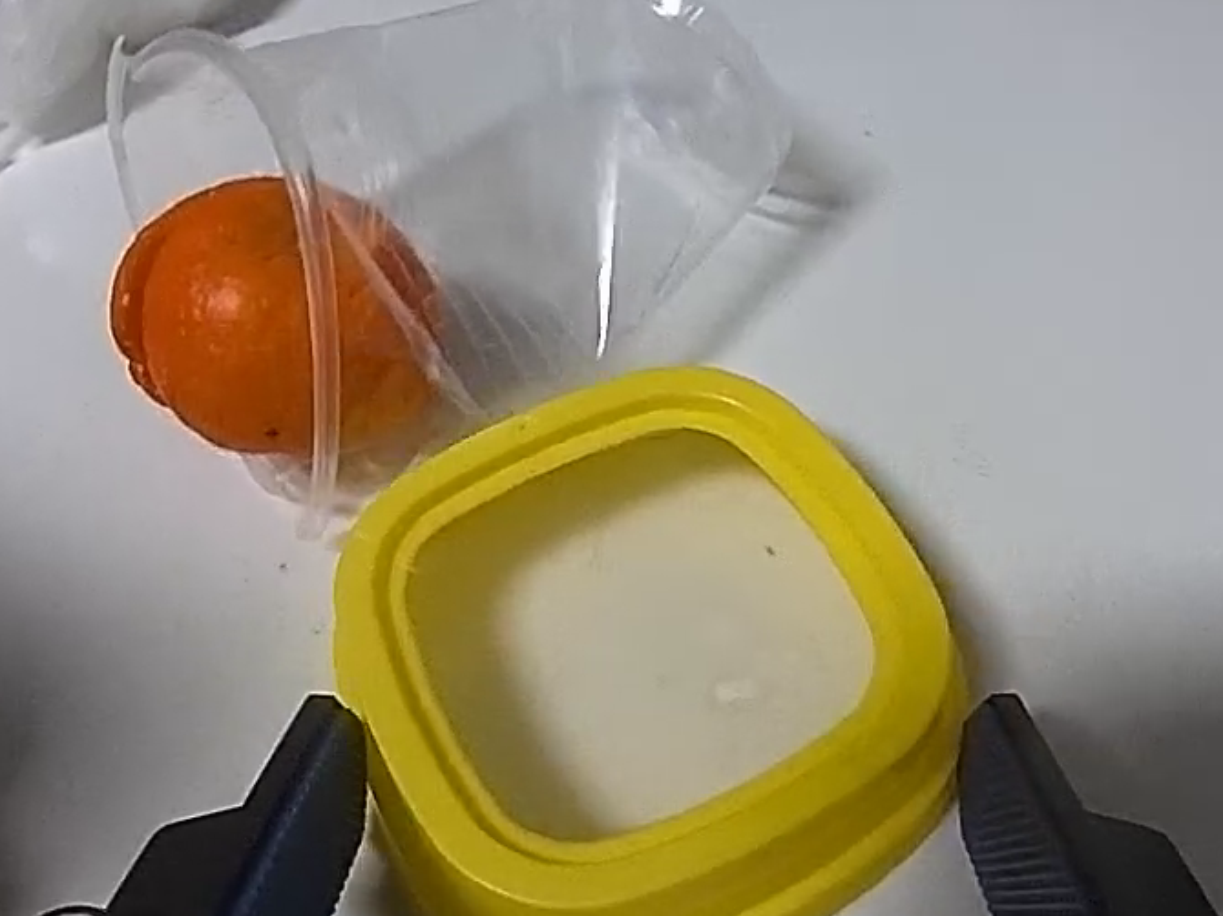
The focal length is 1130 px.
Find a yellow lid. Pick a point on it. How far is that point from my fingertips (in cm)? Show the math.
Where the fingertips would meet: at (668, 772), depth ≈ 12.9 cm
Yellow lid: at (648, 909), depth ≈ 10.5 cm
Ahead = object depth − fingertip depth = 10.5 − 12.9 = -2.4 cm
Right of the fingertips ≈ -0.2 cm
Down from the fingertips ≈ 0.8 cm
Straight-line distance = √(ahead² + right² + down²) = √((-2.4)² + (-0.2)² + 0.8²) = 2.5 cm
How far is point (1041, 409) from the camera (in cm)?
15.7
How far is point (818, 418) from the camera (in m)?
0.16
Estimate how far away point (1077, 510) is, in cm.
14.6
